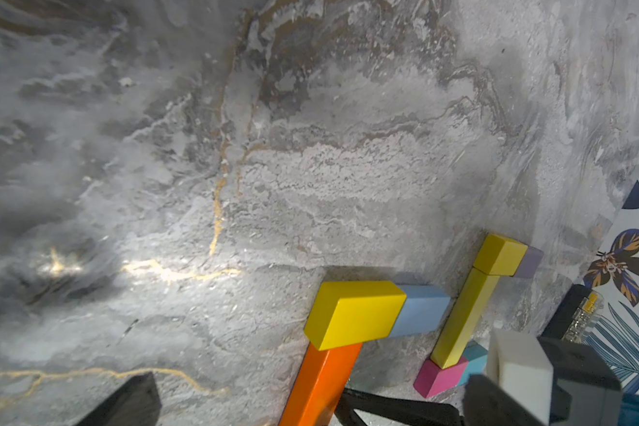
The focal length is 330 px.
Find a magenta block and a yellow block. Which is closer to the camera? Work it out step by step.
Magenta block: at (439, 379), depth ≈ 29.1 cm
Yellow block: at (354, 310), depth ≈ 16.9 cm
Comparison: 16.9 < 29.1
Closer to the camera: yellow block
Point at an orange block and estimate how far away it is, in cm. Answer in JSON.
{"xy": [322, 379], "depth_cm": 18.1}
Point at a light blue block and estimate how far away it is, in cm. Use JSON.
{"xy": [419, 318], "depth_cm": 21.8}
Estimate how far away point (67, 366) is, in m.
0.109
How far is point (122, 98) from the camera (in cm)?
9.0
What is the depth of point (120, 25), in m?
0.084
